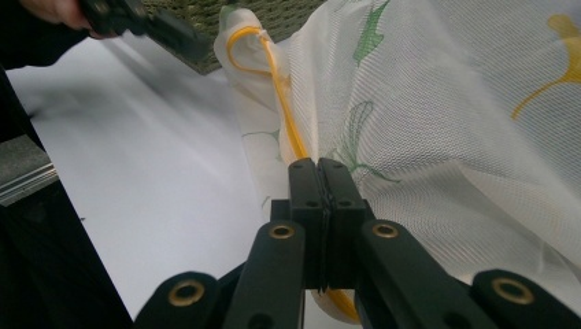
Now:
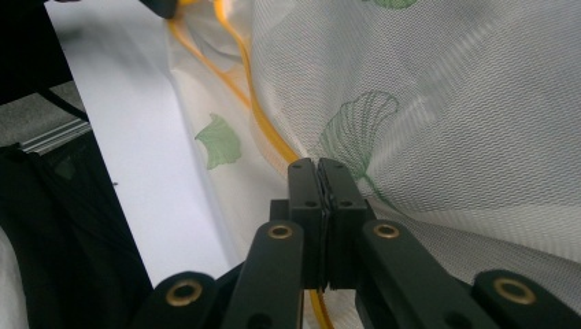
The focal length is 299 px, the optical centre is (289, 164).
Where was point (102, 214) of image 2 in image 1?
[74, 253]
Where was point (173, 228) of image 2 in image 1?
[149, 246]
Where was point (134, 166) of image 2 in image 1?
[111, 198]
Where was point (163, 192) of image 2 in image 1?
[139, 217]
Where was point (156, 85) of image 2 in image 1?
[127, 129]
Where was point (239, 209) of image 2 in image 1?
[206, 224]
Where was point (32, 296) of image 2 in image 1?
out of view
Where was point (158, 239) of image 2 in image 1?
[136, 256]
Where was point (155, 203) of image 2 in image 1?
[132, 227]
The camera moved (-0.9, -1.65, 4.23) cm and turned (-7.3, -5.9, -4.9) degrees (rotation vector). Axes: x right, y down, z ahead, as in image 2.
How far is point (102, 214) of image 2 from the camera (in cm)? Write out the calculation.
In image 1: (74, 253)
Lens distortion: small
Corrected for the turn = (74, 253) rotated by (7.3, 5.9, 4.9) degrees = (118, 193)
Parallax in y = 193 - 214 = -21 px
Pixels from centre = 193 - 164 = 29 px
Depth = (focal length * move down - pixels from centre * move ahead) / parallax = (299 * (-1.65) - 29 * 4.23) / (-21) = (-493.35 - 122.67) / (-21) = -616.02 / (-21) = 29.3 cm
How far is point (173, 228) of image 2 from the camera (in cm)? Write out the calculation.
In image 1: (149, 246)
Lens distortion: small
Corrected for the turn = (149, 246) rotated by (7.3, 5.9, 4.9) degrees = (183, 194)
Parallax in y = 194 - 228 = -34 px
Pixels from centre = 194 - 164 = 30 px
Depth = (focal length * move down - pixels from centre * move ahead) / parallax = (299 * (-1.65) - 30 * 4.23) / (-34) = (-493.35 - 126.9) / (-34) = -620.25 / (-34) = 18.2 cm
